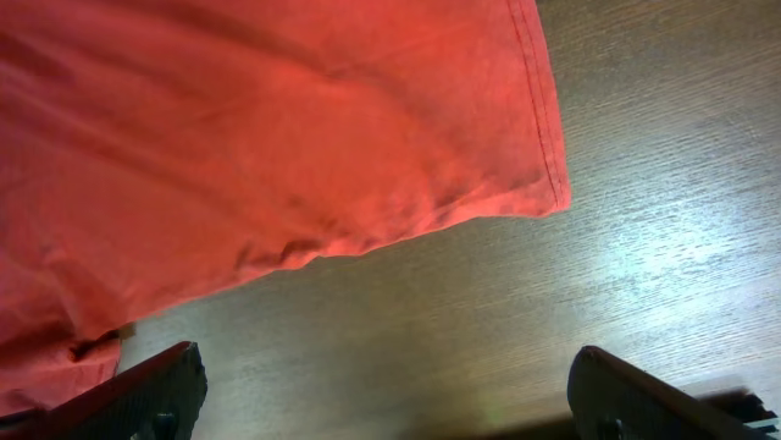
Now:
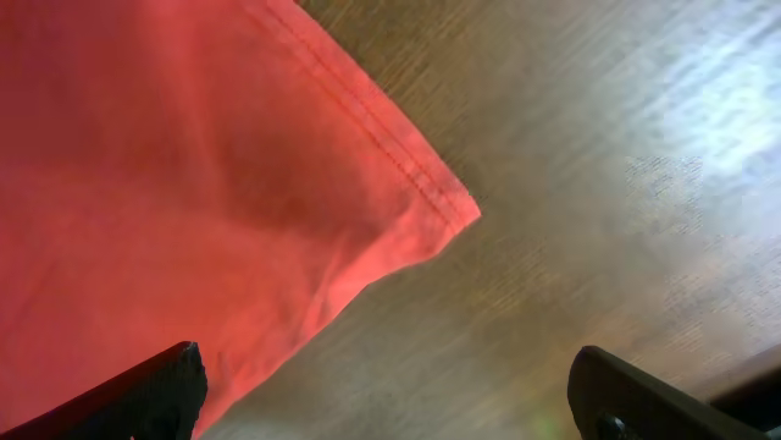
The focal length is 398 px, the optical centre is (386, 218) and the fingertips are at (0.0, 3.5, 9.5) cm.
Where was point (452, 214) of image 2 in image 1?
[560, 197]
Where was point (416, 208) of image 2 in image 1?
[543, 183]
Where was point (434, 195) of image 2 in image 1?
[555, 181]
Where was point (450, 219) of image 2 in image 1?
[558, 200]
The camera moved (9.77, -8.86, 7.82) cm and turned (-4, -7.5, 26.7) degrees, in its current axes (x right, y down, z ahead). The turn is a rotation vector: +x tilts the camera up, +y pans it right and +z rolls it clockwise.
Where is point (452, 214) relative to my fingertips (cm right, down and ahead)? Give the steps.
Match in image 1: (560, 197)
Lens distortion: small
Corrected for the turn = (560, 197) rotated by (4, 7.5, -26.7) degrees = (589, 73)
Disparity in y = 73 - 214 = -141 px
Pixels from centre = 73 - 218 = -145 px
Depth = (focal length * move down - pixels from centre * move ahead) / disparity = (398 * (-8.86) - (-145) * 7.82) / (-141) = (-3526.28 - (-1133.9)) / (-141) = -2392.38 / (-141) = 17.0 cm
Right of the camera = (x - centre x) * depth / focal length = (452 - 386) * 17.0 / 398 = 2.8 cm
Down from the camera = (y - centre y) * depth / focal length = (214 - 218) * 17.0 / 398 = -0.2 cm
From the fingertips = (right, down, depth) - fingertips = (2.8, -0.2, 17.0) - (0.0, 3.5, 9.5) = (2.8, -3.7, 7.5) cm
Would the fingertips close on that exact spot? no
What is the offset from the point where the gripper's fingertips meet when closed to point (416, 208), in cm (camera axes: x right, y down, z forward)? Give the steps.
Match in image 1: (543, 183)
Lens distortion: small
Corrected for the turn = (543, 183) rotated by (4, 7.5, -26.7) degrees = (565, 68)
Disparity in x = 565 - 416 = 149 px
Pixels from centre = 565 - 386 = 179 px
Depth = (focal length * move right - pixels from centre * move ahead) / disparity = (398 * 9.77 - 179 * 7.82) / 149 = (3888.46 - 1399.78) / 149 = 2488.68 / 149 = 16.7 cm
Right of the camera = (x - centre x) * depth / focal length = (416 - 386) * 16.7 / 398 = 1.3 cm
Down from the camera = (y - centre y) * depth / focal length = (208 - 218) * 16.7 / 398 = -0.4 cm
From the fingertips = (right, down, depth) - fingertips = (1.3, -0.4, 16.7) - (0.0, 3.5, 9.5) = (1.3, -3.9, 7.2) cm
Would the fingertips close on that exact spot? no
